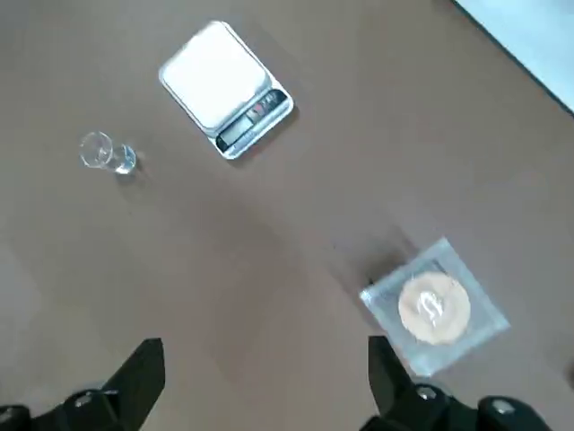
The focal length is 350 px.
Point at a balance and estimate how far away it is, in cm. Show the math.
Pixel: (234, 99)
Endpoints: (186, 44), (264, 135)
Size in the image = √((264 − 186)² + (135 − 44)²) = 120 px
Physical size ≈ 20.2 cm
Distance from the camera = focal length × physical size ÷ size in the image = 350 × 20.2 ÷ 120 = 58.9 cm
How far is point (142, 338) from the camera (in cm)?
59.5
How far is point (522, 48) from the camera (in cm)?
54.5
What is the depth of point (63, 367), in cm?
61.0
